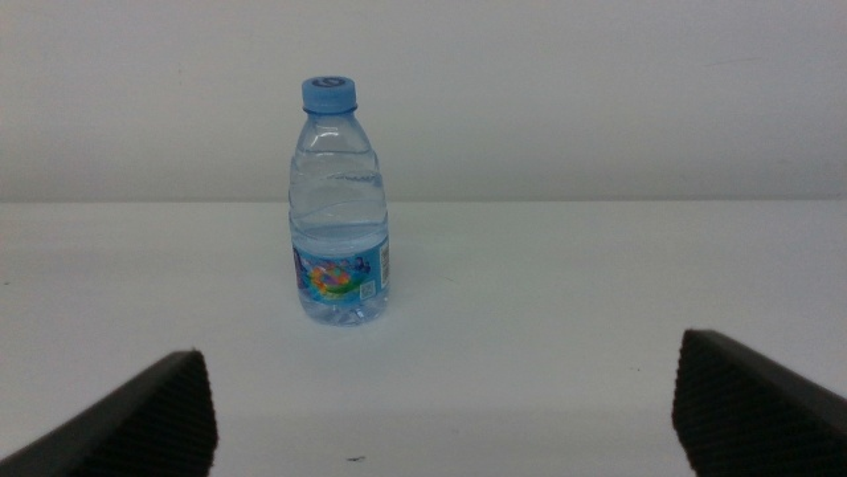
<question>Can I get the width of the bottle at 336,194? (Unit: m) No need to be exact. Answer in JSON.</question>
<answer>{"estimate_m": 0.06}</answer>
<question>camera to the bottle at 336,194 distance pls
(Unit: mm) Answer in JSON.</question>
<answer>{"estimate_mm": 363}</answer>
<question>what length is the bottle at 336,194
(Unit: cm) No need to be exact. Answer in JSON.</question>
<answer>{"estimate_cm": 16}</answer>
